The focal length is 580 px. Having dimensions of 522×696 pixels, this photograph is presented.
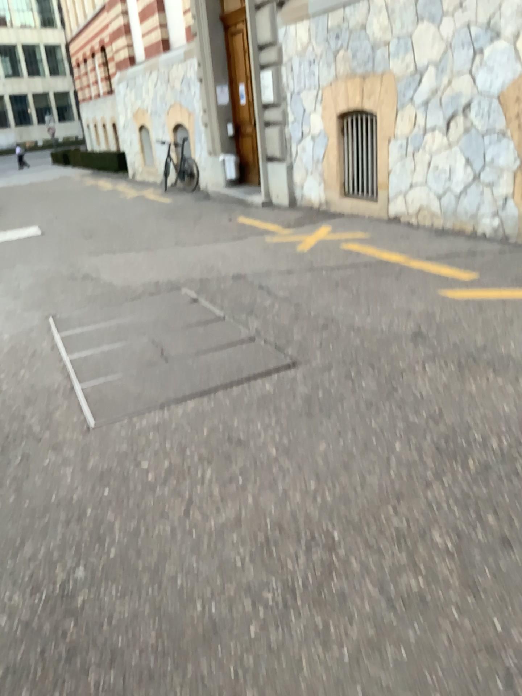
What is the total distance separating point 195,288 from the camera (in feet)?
16.2

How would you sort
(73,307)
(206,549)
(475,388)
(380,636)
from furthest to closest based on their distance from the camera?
(73,307) > (475,388) > (206,549) > (380,636)

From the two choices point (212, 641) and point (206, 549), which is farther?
point (206, 549)

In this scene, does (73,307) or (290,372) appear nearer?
(290,372)

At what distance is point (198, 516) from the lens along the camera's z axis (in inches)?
83.0

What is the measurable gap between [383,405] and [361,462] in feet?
1.53

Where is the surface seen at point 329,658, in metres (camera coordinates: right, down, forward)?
(0.18, 0.82, 1.50)

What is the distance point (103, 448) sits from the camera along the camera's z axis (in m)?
2.66

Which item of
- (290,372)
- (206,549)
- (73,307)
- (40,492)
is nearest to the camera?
(206,549)

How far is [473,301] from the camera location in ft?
12.5

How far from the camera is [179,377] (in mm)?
3273

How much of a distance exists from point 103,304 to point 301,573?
350 centimetres

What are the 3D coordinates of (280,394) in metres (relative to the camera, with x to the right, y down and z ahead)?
(0.10, 0.27, 2.93)

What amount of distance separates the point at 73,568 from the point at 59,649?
0.33 m

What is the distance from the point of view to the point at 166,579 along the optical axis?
1.84m

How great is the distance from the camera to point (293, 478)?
7.36ft

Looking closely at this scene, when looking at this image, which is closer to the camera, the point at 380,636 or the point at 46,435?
the point at 380,636

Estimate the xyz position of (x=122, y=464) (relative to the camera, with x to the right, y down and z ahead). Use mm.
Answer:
(-593, 537, 2510)

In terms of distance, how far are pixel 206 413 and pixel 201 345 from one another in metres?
0.93

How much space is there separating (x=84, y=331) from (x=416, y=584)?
316 cm

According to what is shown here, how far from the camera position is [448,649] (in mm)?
1478

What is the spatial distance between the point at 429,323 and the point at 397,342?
336mm

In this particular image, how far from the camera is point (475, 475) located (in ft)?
6.95
